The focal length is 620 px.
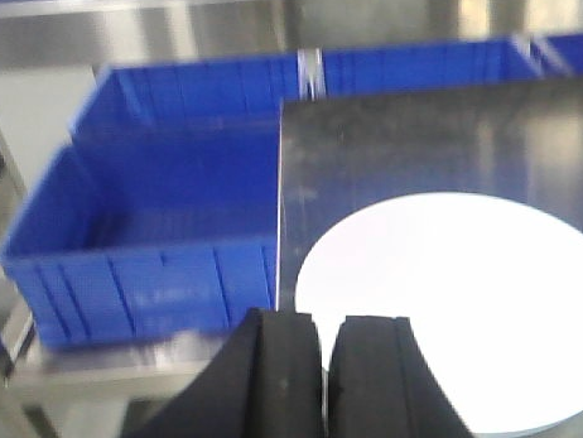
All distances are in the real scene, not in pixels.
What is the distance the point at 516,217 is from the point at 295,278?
5.82 inches

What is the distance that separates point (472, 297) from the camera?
1.218 ft

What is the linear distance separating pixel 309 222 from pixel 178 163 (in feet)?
2.558

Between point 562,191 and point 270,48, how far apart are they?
28.8 cm

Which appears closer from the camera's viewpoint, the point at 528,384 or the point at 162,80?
the point at 528,384

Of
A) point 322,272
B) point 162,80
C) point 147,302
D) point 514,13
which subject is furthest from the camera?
point 162,80

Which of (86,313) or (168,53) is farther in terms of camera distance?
(86,313)

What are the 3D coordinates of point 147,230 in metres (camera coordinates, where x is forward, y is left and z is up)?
(1.215, 0.279, -0.022)

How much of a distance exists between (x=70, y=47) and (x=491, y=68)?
851 millimetres

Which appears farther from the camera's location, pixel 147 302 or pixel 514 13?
pixel 147 302

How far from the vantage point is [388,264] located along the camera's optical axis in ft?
1.306

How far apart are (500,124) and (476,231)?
16.1 cm

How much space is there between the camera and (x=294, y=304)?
0.381m

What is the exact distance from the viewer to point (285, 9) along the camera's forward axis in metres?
0.560

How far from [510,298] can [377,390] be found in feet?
0.985

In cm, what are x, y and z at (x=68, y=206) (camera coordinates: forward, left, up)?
(111.2, 39.1, 2.2)

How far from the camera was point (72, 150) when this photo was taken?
1.148 m

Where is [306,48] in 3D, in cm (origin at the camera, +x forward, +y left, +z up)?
(57.9, -1.4, 15.8)

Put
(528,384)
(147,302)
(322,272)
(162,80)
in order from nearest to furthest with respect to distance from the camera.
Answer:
(528,384)
(322,272)
(147,302)
(162,80)

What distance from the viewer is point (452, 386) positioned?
318mm

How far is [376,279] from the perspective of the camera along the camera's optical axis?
38.8 centimetres

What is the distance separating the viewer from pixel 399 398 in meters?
0.090

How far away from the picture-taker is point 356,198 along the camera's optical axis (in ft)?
1.518
